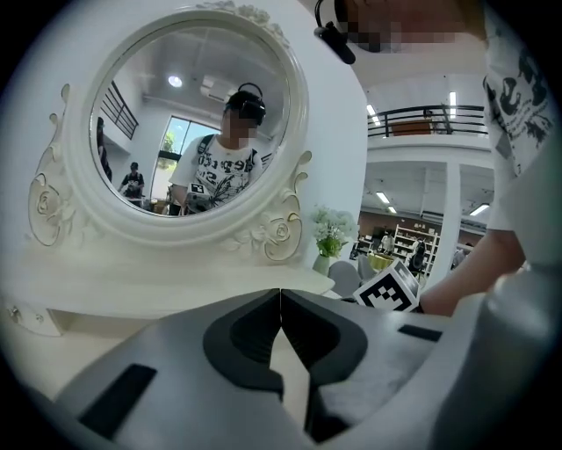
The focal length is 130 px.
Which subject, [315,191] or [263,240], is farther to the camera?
[315,191]

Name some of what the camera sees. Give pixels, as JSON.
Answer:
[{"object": "oval mirror", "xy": [189, 124]}]

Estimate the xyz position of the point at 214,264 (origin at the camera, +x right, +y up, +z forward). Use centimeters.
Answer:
(-14.1, -8.5, 25.7)

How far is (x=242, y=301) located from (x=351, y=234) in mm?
322

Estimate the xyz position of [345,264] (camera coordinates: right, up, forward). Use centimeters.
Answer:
(37.3, -22.9, 71.0)

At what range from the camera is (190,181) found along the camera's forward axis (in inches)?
8.59

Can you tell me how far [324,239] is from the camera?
1.178 ft

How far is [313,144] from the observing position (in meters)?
0.37

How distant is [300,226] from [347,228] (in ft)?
0.41

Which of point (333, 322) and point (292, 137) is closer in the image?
point (333, 322)

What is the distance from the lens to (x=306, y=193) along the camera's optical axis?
1.270 feet

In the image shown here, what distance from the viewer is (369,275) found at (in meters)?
0.98

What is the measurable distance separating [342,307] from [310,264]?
373 millimetres

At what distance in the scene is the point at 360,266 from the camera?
972 millimetres

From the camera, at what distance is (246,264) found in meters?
0.30

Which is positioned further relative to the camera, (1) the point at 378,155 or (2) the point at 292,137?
(1) the point at 378,155

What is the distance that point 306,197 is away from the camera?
390mm

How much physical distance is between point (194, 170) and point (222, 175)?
56mm
